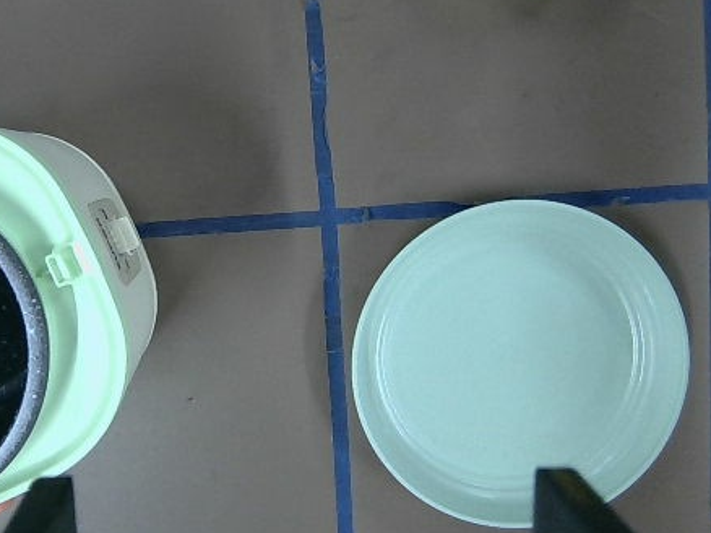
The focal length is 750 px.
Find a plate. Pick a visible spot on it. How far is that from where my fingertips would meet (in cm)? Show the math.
Where the fingertips would meet: pixel (300, 491), depth ≈ 16.0 cm
Plate: pixel (523, 332), depth ≈ 46.3 cm
Ahead = object depth - fingertip depth = 46.3 - 16.0 = 30.3 cm
Right of the fingertips ≈ 15.8 cm
Down from the fingertips ≈ 1.6 cm
Straight-line distance = √(ahead² + right² + down²) = √(30.3² + 15.8² + 1.6²) = 34.2 cm
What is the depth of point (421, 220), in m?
0.47
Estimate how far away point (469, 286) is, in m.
0.46
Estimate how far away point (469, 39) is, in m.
0.46
